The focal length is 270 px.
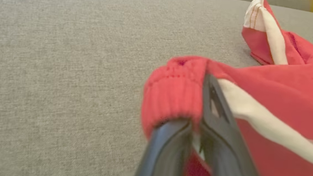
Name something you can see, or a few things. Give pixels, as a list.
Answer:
- ribbed waistband [173,96]

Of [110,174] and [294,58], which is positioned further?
[294,58]

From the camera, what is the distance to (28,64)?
0.208 meters

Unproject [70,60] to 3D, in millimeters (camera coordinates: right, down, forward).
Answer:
(-66, -21, 219)

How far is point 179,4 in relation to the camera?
1.115ft

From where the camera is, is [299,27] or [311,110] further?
[299,27]

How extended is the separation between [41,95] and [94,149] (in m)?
0.053

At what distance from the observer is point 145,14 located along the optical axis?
29.6 cm

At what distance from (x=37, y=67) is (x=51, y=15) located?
0.068 m

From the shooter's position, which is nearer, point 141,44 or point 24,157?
point 24,157

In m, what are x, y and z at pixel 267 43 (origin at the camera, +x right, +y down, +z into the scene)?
(0.115, -0.046, 0.265)

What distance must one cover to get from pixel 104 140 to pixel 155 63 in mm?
86

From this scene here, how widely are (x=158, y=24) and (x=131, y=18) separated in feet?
0.093

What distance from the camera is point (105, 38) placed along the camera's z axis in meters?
0.247

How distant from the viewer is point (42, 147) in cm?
17.0

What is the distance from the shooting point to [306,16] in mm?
449

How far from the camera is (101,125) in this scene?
188mm

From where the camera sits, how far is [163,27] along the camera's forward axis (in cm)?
28.3
